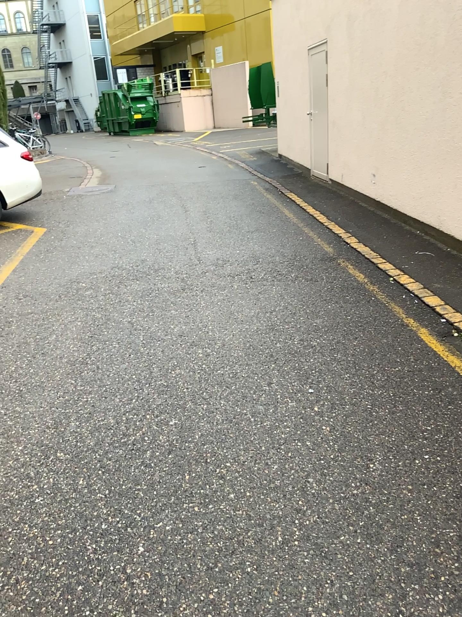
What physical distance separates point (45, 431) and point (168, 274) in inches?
89.9

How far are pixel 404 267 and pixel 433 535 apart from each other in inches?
119

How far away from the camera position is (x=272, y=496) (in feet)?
6.95

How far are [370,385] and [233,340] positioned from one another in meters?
0.99

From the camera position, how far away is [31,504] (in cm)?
215

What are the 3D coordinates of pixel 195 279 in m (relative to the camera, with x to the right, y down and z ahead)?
(-0.31, -0.20, 4.55)

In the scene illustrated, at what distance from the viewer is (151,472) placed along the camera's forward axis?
229 cm

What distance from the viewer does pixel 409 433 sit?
245cm

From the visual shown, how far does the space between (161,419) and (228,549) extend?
912 mm

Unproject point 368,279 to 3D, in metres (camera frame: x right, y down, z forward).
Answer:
(1.19, -0.19, 4.39)

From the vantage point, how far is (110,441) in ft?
8.27

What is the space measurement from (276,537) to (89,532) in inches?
28.6

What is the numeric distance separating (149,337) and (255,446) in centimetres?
139

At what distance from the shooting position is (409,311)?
12.4 feet

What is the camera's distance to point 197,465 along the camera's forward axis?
2.32m

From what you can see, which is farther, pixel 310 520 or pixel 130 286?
pixel 130 286

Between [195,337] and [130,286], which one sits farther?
[130,286]

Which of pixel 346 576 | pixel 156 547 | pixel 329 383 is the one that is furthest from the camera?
pixel 329 383

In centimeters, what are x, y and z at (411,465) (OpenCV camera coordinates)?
(80, 72, 225)

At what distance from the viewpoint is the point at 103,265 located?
16.2ft

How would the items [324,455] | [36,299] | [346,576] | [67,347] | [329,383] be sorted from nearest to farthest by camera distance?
[346,576] < [324,455] < [329,383] < [67,347] < [36,299]

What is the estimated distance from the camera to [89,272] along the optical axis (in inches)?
188

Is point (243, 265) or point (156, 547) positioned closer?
point (156, 547)
